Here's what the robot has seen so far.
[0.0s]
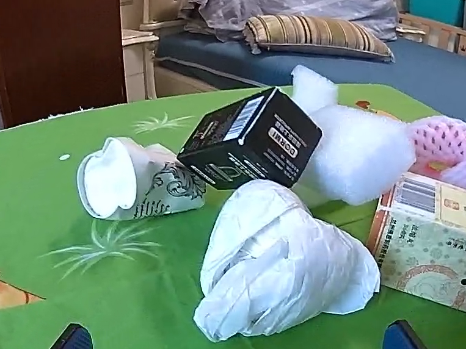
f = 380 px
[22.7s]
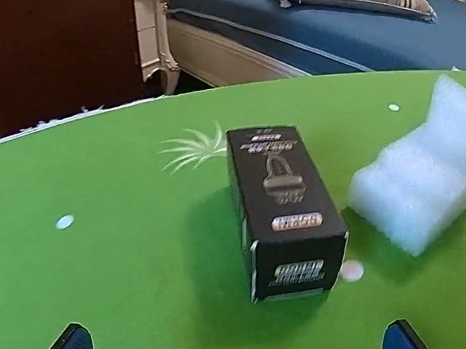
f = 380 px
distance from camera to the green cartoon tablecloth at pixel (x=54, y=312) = 16 cm.
